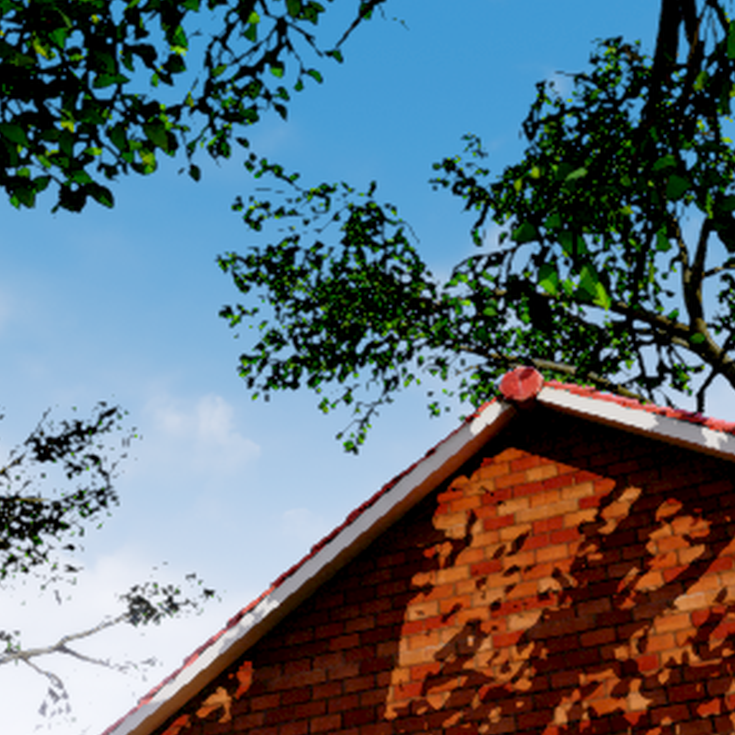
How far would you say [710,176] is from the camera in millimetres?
2489

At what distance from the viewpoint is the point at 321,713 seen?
7915 millimetres

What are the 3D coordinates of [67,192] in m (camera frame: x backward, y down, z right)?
(-3.47, -0.72, -1.13)

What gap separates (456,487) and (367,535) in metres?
0.93

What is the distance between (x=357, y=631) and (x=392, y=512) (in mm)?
1072

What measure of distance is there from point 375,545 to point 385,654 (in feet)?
3.21

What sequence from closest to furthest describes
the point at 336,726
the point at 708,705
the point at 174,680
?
the point at 708,705, the point at 336,726, the point at 174,680

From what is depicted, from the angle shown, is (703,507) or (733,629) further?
(703,507)

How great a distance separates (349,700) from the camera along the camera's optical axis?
7832 millimetres

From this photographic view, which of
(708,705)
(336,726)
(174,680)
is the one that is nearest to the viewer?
(708,705)

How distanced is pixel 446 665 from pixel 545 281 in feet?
19.6

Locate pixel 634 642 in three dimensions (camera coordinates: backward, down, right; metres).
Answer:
(-6.80, 2.25, 2.25)

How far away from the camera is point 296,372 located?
25.1m

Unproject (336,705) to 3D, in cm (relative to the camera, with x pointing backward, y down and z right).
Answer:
(-788, 290, -15)

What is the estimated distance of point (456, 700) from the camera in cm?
736

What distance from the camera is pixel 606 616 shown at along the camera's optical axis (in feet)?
22.9

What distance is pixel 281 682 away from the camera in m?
8.23

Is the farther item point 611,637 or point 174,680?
point 174,680

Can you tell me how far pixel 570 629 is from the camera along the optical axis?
23.3 ft

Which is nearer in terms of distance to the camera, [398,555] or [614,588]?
[614,588]

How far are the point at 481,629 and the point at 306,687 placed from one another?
5.60ft

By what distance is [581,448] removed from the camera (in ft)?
25.2

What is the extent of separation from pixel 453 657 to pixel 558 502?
158 cm
